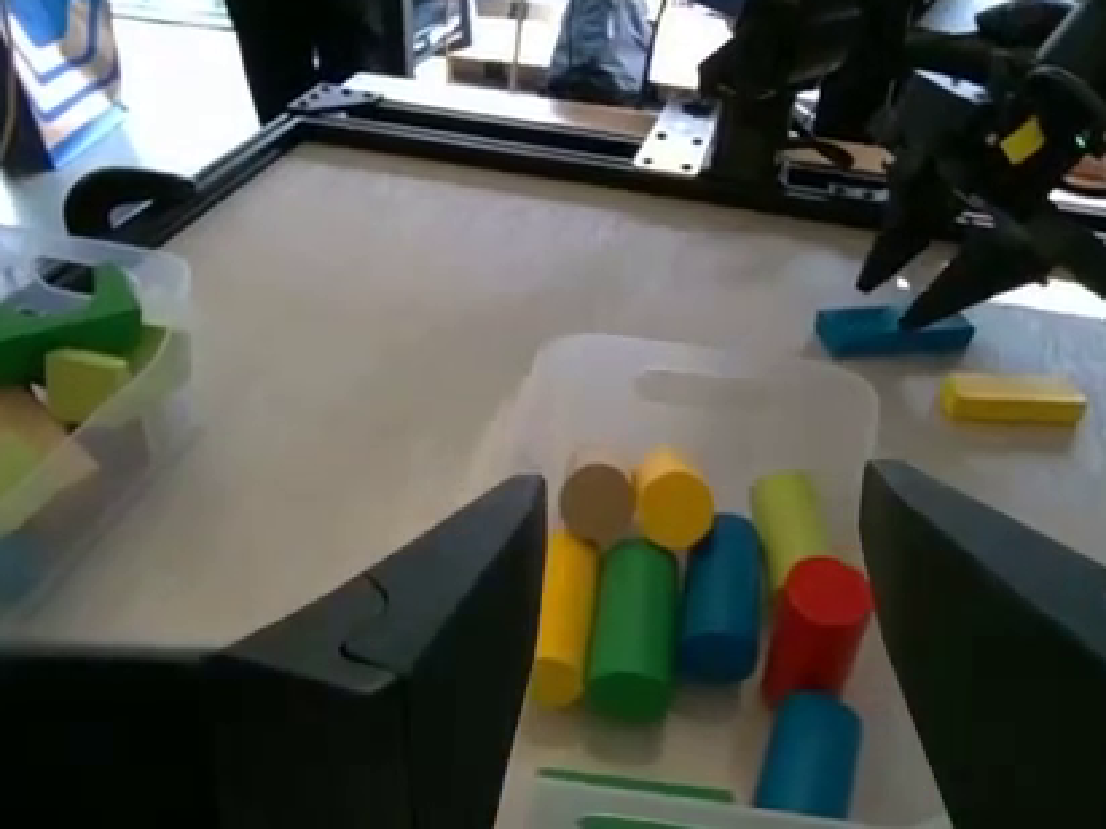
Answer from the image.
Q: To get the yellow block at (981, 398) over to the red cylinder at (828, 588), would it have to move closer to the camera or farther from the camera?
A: closer
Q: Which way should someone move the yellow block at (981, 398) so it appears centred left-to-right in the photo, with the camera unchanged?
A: left
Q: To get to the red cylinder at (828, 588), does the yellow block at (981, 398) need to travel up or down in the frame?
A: down
